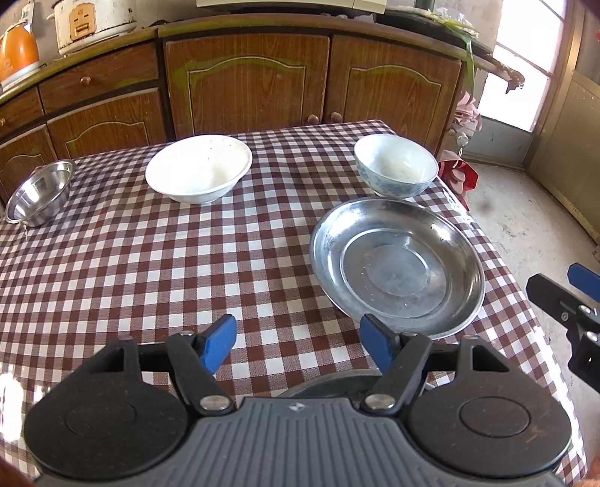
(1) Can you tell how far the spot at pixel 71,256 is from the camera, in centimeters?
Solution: 29.4 centimeters
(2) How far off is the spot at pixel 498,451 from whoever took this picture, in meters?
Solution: 0.035 meters
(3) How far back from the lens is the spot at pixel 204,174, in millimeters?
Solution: 406 millimeters
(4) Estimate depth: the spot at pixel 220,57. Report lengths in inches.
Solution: 19.4 inches
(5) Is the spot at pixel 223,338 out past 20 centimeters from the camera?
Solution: No
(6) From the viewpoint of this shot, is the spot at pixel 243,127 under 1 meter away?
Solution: Yes
